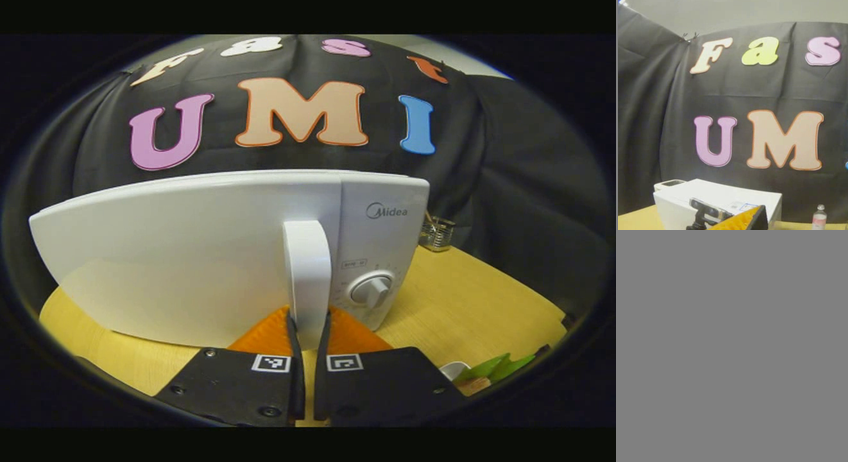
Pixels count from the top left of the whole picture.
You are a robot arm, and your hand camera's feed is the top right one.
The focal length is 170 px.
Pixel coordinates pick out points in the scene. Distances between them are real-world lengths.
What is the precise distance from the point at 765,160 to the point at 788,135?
0.180 metres

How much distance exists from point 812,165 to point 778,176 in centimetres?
17.5

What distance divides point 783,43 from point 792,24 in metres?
0.201

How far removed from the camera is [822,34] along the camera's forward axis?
2.653ft

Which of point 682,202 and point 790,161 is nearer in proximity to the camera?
point 682,202

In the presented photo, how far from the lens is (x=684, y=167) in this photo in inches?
39.70

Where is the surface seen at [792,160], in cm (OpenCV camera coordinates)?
(27.1, 24.1, 72.4)

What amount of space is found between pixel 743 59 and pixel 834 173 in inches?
34.36

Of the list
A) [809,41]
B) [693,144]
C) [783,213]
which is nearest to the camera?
[783,213]

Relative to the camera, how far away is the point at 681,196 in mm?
526

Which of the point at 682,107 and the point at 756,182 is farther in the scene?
the point at 682,107

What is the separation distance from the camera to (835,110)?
68.1cm

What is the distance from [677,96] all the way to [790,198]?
101.1 cm

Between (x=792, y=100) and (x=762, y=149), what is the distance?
0.311 metres

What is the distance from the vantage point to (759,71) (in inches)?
35.82

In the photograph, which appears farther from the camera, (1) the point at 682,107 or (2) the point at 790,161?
(1) the point at 682,107

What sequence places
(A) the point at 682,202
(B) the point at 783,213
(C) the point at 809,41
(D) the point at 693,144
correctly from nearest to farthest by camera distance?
(A) the point at 682,202
(B) the point at 783,213
(C) the point at 809,41
(D) the point at 693,144

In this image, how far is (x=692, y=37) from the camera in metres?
1.348

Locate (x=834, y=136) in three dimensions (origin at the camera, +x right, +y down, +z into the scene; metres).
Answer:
(0.460, 0.106, 0.660)

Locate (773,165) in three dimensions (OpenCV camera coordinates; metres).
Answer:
(0.187, 0.274, 0.765)

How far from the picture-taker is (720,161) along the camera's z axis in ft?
2.958

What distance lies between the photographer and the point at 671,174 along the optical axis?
41.74 inches

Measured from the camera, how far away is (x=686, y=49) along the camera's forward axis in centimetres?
127.0
